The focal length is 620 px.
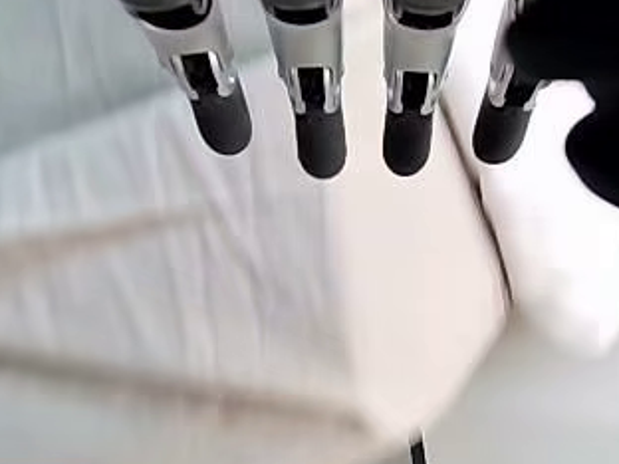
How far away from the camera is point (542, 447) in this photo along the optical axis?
1.50 meters

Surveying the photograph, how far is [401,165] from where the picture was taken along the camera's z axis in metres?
0.19

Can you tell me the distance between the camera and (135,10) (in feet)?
0.39

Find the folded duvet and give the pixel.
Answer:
(8, 199)

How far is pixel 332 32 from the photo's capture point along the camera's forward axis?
0.14m

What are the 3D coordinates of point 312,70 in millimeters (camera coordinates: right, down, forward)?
(1, -37, 148)

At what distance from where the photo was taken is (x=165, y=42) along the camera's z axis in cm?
13.3

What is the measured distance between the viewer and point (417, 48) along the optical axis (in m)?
0.14

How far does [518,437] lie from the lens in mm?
1523

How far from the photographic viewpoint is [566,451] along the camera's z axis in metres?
1.47
